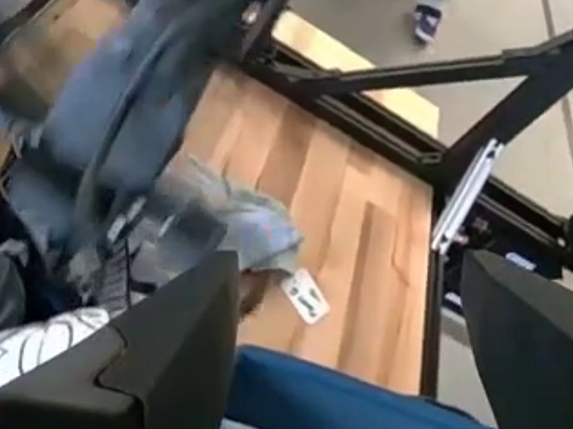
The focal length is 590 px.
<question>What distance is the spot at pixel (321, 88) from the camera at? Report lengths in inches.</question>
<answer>29.1 inches</answer>
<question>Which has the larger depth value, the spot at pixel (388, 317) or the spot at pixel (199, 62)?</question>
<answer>The spot at pixel (388, 317)</answer>
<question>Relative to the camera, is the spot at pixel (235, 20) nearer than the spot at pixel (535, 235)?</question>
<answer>Yes</answer>
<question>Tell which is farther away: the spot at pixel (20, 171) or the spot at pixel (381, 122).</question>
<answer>The spot at pixel (381, 122)</answer>
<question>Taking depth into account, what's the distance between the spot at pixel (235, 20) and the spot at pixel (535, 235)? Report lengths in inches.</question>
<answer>25.2 inches</answer>
